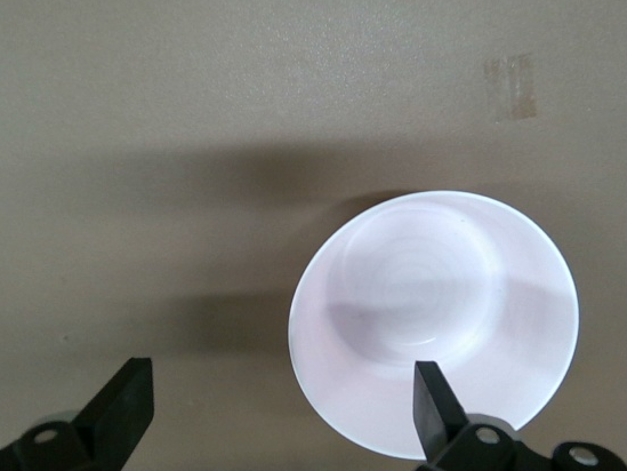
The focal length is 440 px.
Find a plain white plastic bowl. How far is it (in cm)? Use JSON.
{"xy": [444, 277], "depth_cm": 21.9}
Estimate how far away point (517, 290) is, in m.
0.207
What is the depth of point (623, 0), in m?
0.196
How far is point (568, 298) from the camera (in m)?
0.178
